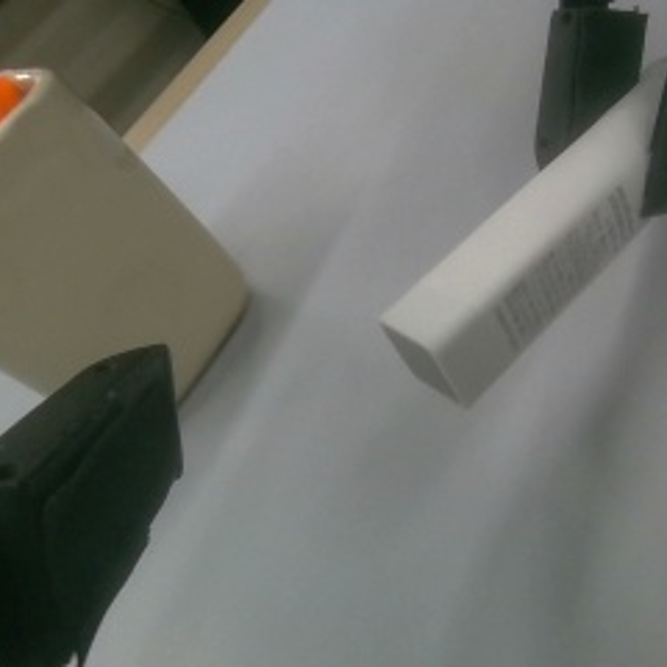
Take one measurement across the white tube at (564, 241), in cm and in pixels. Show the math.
Actual size ≈ 2.3 cm
Edges: (517, 194), (595, 273)
Size in pixels = √((595 − 517)² + (273 − 194)²) = 111 px
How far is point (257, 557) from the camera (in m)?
0.18
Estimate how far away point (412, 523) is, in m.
0.16
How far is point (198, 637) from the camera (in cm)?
17.0
